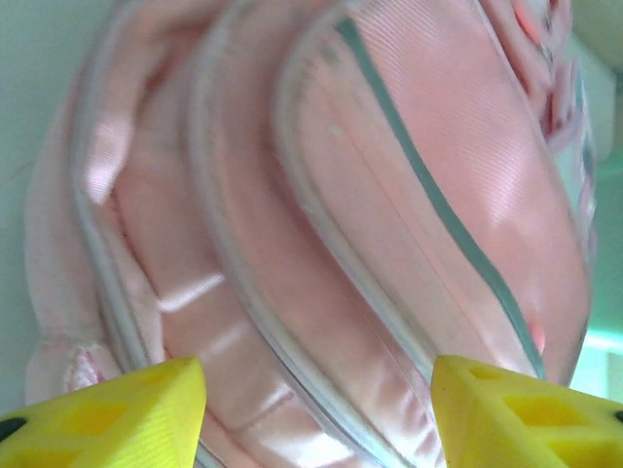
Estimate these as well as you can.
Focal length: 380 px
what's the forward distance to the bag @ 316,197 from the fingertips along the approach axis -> 2.0 in.
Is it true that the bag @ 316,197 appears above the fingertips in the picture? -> Yes.
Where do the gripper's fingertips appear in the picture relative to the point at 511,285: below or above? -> Below.
